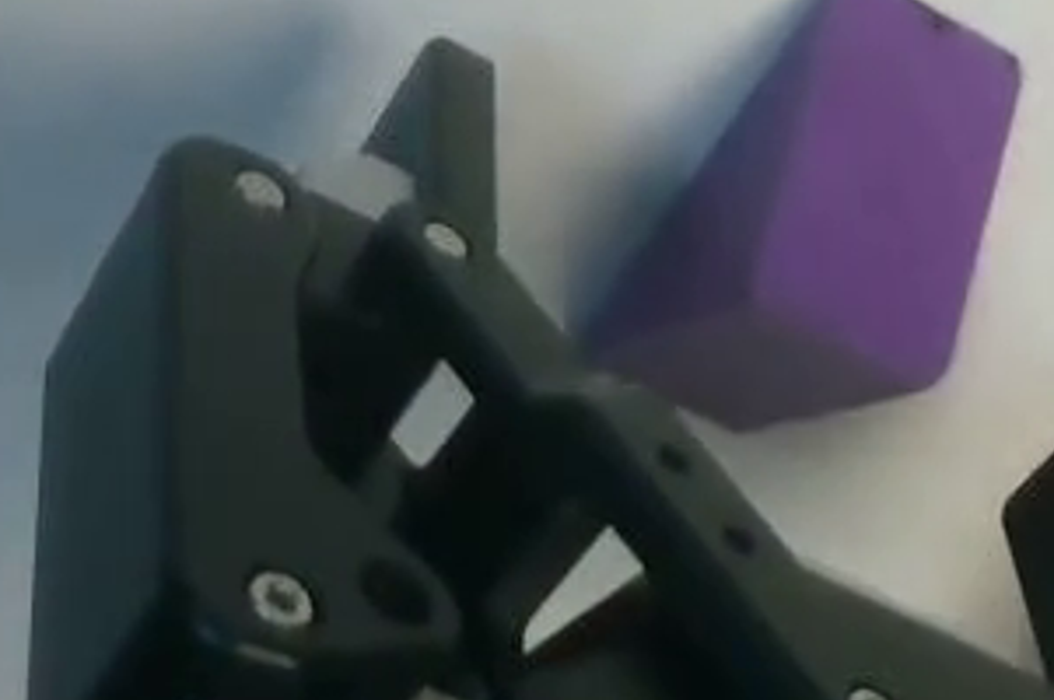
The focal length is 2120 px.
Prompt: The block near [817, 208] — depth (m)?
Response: 0.230

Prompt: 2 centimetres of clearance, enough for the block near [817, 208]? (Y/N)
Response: N

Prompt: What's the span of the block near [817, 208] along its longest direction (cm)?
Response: 5.5

